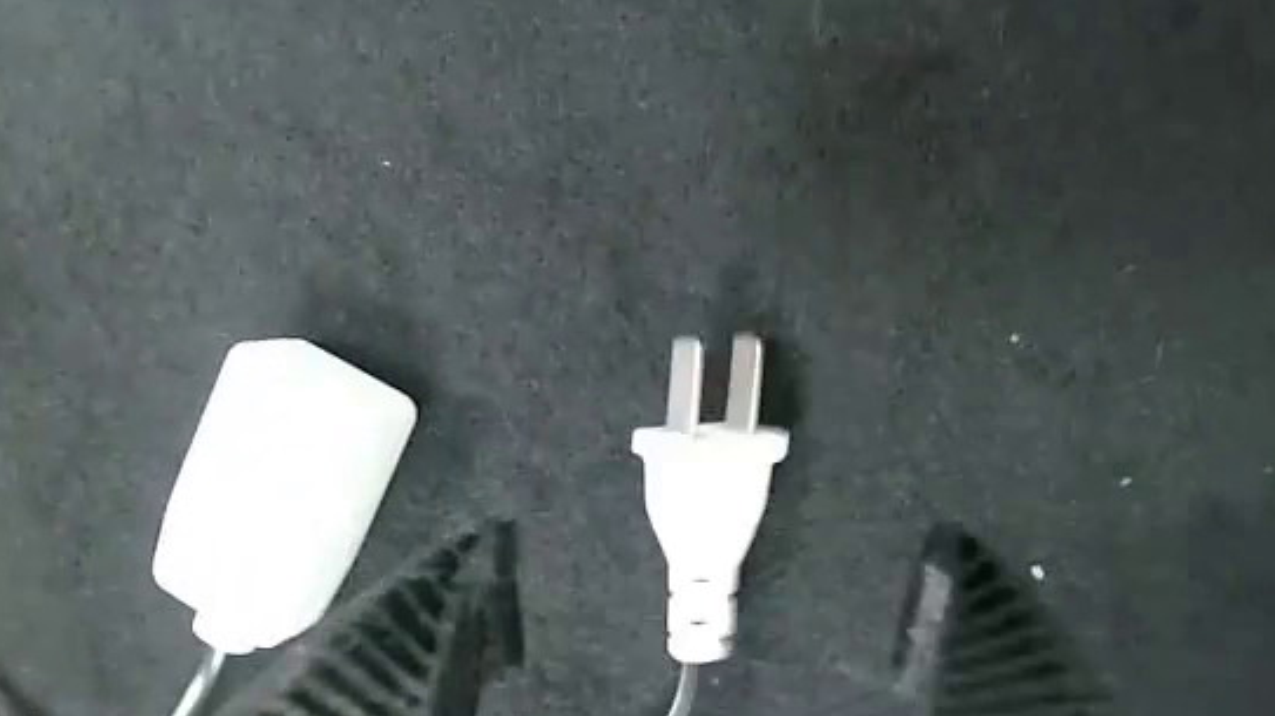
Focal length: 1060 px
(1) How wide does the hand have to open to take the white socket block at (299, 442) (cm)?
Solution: 3.3 centimetres
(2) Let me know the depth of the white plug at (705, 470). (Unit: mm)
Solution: 168 millimetres
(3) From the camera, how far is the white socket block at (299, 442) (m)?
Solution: 0.178 metres
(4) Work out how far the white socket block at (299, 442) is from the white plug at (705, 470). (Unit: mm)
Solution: 68 millimetres
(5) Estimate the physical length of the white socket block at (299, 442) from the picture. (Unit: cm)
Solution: 5.8 centimetres
